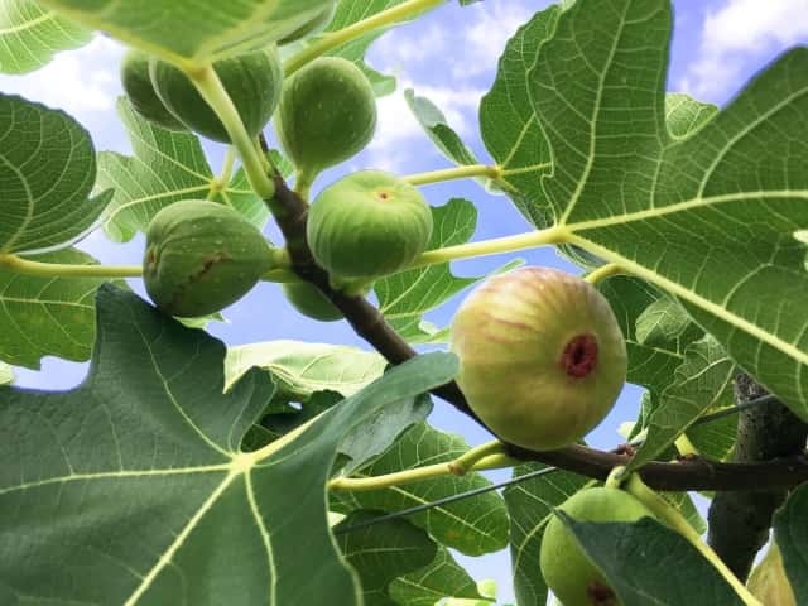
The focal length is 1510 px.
the small green fig located at (539, 356) depth (from camera) = 448 mm.
the green leaf located at (439, 520) camera distance = 606 mm.
estimated depth of the fig stem located at (415, 475) = 522 mm.
point (774, 272) depth from viewpoint = 441 mm.
distance camera to point (631, 196) = 458 mm.
point (713, 211) depth value = 443 mm.
the small green fig located at (539, 356)–the fig stem located at (415, 475) distance = 93 mm.
lens-to-point (619, 191) distance = 460 mm.
